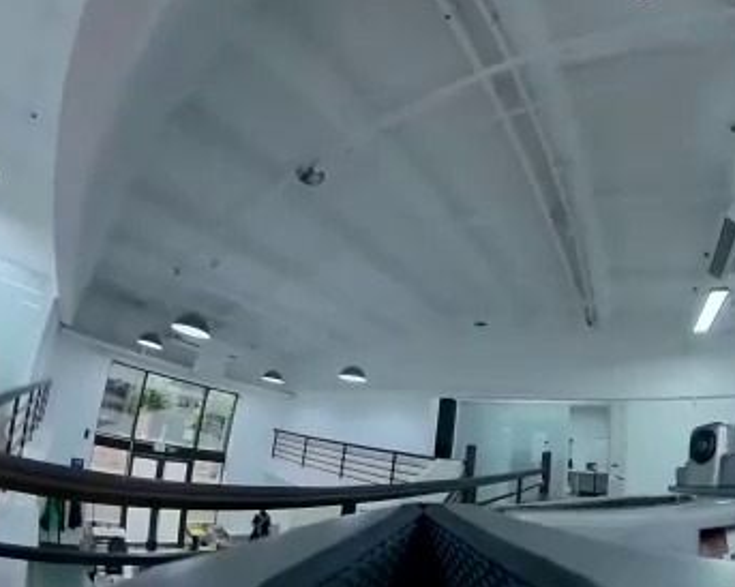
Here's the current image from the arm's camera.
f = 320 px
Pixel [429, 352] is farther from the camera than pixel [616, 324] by 1.9m.
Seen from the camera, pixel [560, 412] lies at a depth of 5.1m.
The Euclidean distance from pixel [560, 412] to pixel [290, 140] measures 6.0m.
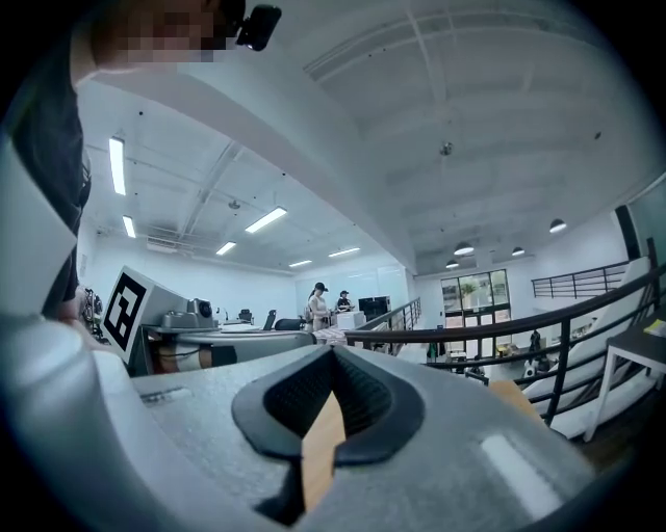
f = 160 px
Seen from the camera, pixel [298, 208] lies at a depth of 3.8m.
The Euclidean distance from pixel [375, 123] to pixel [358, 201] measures 1.5m.
